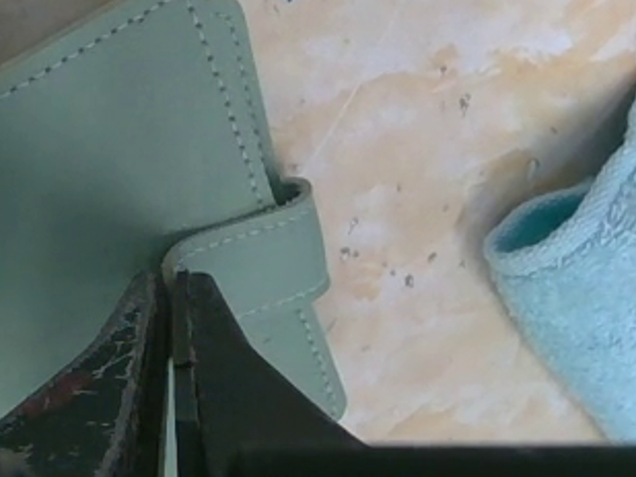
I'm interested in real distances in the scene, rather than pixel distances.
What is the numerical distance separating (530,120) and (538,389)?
3.24 inches

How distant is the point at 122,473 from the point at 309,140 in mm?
118

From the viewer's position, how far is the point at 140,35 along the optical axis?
0.135 meters

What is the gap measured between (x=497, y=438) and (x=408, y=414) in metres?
0.037

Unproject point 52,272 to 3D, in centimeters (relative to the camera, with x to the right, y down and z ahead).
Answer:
(-4.4, 0.6, 14.5)

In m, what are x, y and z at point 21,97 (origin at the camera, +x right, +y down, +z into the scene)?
(-0.045, -0.021, 0.128)

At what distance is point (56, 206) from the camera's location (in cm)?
14.0

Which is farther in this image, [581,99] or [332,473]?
[581,99]

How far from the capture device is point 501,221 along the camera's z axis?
219mm

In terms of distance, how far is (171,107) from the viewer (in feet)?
0.468

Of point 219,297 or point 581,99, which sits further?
point 581,99

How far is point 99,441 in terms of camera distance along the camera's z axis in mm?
79

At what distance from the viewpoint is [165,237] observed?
0.153m

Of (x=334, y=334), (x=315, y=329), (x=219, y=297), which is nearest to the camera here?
(x=219, y=297)

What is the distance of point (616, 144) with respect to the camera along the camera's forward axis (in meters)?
0.230

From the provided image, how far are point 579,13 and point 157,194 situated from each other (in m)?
0.111

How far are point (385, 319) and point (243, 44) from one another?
0.088m

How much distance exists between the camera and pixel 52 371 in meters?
0.153

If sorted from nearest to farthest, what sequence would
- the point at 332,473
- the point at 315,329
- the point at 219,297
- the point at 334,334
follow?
the point at 332,473, the point at 219,297, the point at 315,329, the point at 334,334

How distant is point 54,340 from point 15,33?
5.2cm

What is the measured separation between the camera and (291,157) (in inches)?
7.05

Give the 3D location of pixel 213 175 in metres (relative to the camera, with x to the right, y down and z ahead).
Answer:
(-0.018, -0.011, 0.152)
